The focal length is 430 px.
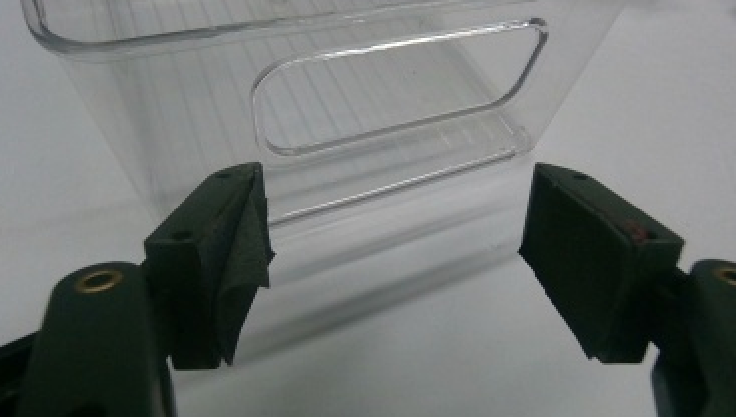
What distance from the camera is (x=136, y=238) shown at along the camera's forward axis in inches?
5.79

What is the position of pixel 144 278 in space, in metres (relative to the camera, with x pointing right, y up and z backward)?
(-0.037, -0.012, -0.072)

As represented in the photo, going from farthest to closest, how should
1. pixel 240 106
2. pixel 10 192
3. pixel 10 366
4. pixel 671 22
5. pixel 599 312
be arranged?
1. pixel 671 22
2. pixel 10 192
3. pixel 240 106
4. pixel 599 312
5. pixel 10 366

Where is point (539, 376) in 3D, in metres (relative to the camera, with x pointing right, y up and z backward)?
(0.056, -0.055, -0.138)

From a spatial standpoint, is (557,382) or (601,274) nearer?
(601,274)

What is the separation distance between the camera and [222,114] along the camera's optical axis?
105 millimetres

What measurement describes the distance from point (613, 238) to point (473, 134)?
119 millimetres

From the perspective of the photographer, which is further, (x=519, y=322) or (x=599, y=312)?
(x=519, y=322)

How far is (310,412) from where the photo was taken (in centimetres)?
12.4

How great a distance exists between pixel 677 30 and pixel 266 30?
28.5 cm

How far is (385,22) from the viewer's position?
0.104 metres

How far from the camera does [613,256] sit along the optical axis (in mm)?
80

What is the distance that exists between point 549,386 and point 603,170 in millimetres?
104

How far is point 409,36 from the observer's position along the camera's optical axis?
10.5 cm

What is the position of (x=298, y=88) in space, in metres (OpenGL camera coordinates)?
(-0.031, 0.053, -0.194)

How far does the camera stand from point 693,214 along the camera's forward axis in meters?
0.184

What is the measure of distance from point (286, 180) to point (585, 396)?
12.8cm

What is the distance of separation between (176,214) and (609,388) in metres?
0.141

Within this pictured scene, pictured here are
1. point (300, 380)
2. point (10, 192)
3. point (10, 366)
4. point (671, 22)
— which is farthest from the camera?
point (671, 22)

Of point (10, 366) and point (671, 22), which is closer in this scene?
point (10, 366)

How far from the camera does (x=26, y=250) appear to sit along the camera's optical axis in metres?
0.140

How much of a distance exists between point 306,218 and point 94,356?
104 mm

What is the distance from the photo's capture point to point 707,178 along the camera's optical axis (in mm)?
197
